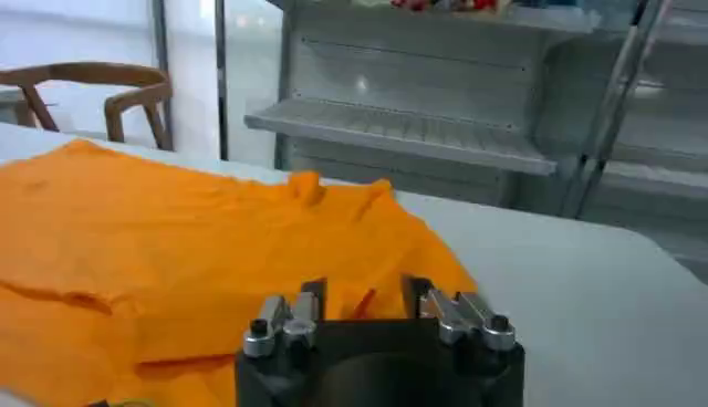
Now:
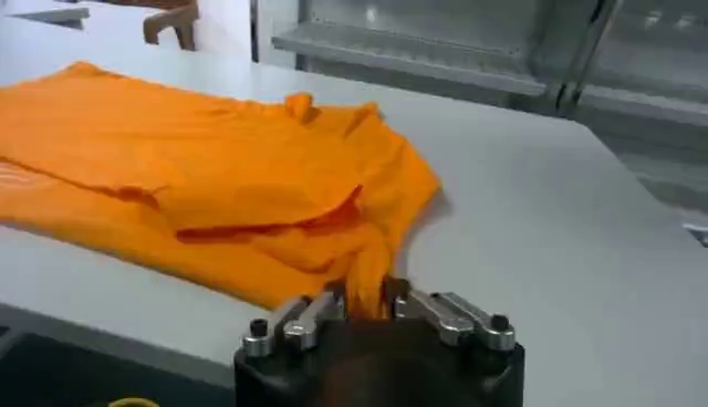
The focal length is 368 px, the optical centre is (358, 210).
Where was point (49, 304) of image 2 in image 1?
out of view
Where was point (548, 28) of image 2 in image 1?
[548, 101]
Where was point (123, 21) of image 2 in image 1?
[98, 100]
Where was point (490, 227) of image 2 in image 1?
out of view
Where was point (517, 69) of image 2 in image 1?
[519, 145]
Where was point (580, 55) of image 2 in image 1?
[596, 133]
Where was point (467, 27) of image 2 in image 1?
[460, 101]
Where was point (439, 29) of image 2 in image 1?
[430, 104]
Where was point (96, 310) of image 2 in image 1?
out of view
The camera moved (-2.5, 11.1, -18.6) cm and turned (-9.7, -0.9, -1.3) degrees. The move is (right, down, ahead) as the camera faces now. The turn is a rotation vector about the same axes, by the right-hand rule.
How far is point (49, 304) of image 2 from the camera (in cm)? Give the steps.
Match in image 1: out of view, so can't triangulate
Depth by eye ≈ 22.3 cm
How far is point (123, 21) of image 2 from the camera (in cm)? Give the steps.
Match in image 1: (98, 100)
Lens distortion: small
With the camera's turn undone = (98, 100) rotated by (9.7, 0.9, 1.3) degrees = (92, 23)
Disparity in x = 92 − 123 = -31 px
Pixels from centre = 92 − 358 = -266 px
Depth = (focal length × move right − pixels from centre × move ahead) ÷ disparity = (368 × (-2.5) − (-266) × (-18.6)) ÷ (-31) = (-920 − 4947.6) ÷ (-31) = -5867.6 ÷ (-31) = 189.3 cm
